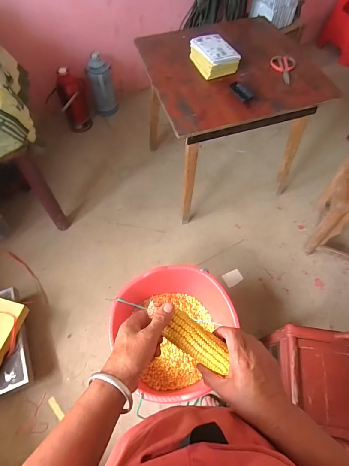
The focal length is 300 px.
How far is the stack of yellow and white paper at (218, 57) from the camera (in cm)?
123.7
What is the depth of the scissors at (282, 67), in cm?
122.6
